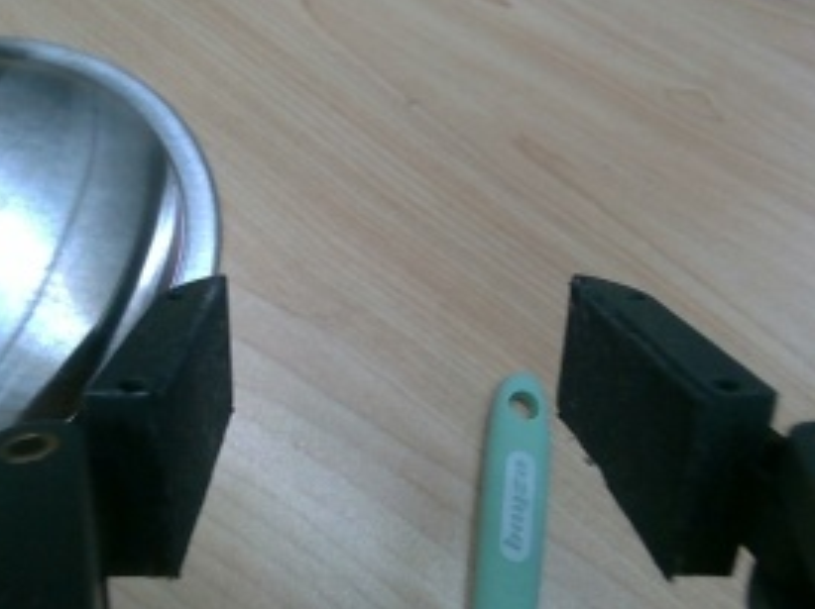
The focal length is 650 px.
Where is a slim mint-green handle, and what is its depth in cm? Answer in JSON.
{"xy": [510, 527], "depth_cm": 14.7}
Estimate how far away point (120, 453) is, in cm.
7.0
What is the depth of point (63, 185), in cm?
18.0
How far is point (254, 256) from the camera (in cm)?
17.8
